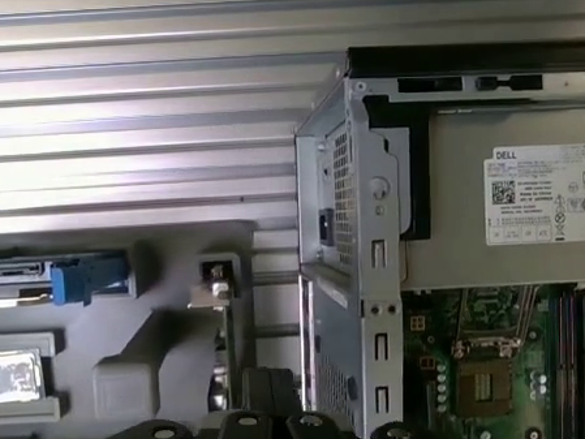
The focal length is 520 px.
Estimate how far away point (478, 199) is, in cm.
22.4
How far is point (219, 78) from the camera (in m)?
0.37
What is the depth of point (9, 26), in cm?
37.1
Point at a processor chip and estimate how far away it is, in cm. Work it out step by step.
Position in the image: (14, 369)
Opposite edges: (15, 352), (18, 401)
Size in the image = √((18 − 15)² + (401 − 352)²) = 49 px
Physical size ≈ 3.6 cm
Depth = focal length × physical size / size in the image = 520 × 3.6 / 49 = 38.2 cm
